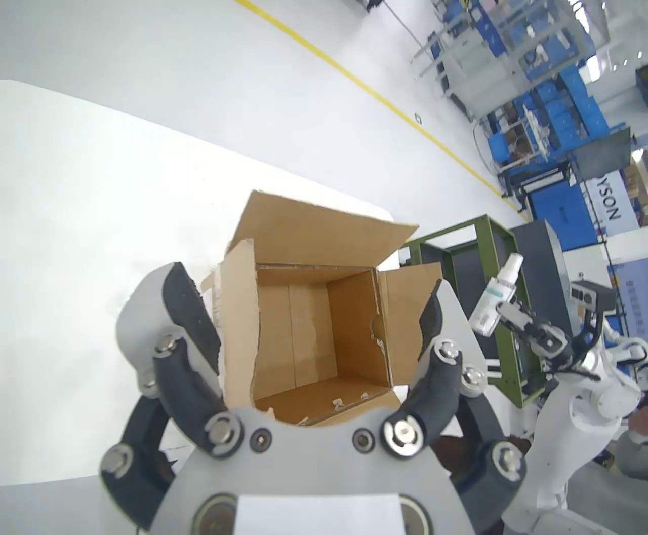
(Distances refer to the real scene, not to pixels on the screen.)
How far is point [235, 455] located from point [552, 291]? ~1645 millimetres
please estimate depth for point [235, 455] ~60 millimetres
Going by depth from the camera, is point [552, 291] the nearer one relative to point [371, 141]? Write 1 for yes and 0 for no. 1
From this vantage point, how far off is point [416, 278]? ~464 millimetres
I'd like the distance from the camera to point [129, 128]. ~425 millimetres
3000 millimetres — is point [540, 235] closer than that to the camera? Write 1 for yes and 0 for no. 1
Tell me the distance from the viewpoint to point [525, 297]. ~1087 millimetres
How far would I have to move to get from point [371, 141] to point [525, 297] in a straight line? ~1623 millimetres
